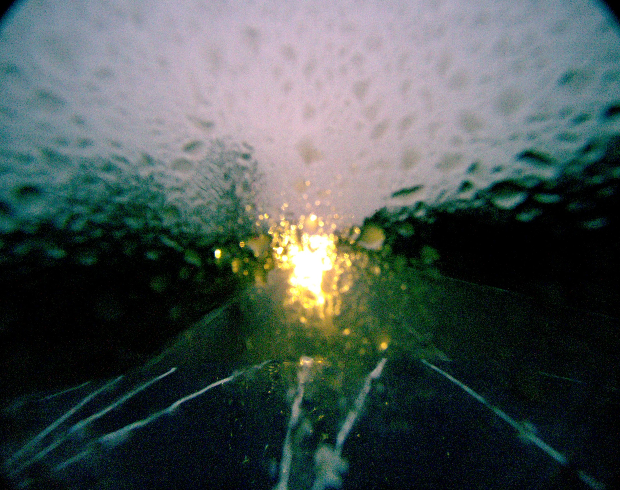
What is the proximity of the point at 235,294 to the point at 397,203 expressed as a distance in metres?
28.5

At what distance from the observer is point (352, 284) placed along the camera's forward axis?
8953mm

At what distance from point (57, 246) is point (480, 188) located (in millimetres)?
59642

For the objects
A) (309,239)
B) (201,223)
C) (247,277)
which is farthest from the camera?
(201,223)

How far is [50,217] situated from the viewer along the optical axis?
40.6 meters

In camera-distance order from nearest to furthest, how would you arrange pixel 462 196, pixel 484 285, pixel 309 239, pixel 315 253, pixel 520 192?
pixel 484 285, pixel 520 192, pixel 462 196, pixel 309 239, pixel 315 253

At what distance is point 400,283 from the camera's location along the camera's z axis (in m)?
9.11

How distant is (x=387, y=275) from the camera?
11.4 metres

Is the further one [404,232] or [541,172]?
[404,232]

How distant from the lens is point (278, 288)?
8.54 meters

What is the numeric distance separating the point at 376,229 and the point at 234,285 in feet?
112

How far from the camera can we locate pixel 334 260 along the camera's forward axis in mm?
21093

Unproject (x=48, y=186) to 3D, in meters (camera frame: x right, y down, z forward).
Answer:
(-45.42, -10.21, 39.01)

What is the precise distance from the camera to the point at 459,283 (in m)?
8.69

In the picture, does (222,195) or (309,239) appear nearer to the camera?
(309,239)

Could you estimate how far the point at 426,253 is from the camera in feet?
62.0

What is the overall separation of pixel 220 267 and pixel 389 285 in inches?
442

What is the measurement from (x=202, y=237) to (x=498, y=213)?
7608cm

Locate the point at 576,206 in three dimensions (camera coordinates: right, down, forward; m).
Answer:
(10.58, -1.50, 8.95)

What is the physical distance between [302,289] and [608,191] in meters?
12.4

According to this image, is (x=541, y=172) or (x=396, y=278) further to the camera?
(x=541, y=172)

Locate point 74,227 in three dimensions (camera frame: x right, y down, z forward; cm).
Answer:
(-4254, -309, 4048)

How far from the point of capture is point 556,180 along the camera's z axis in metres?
11.0
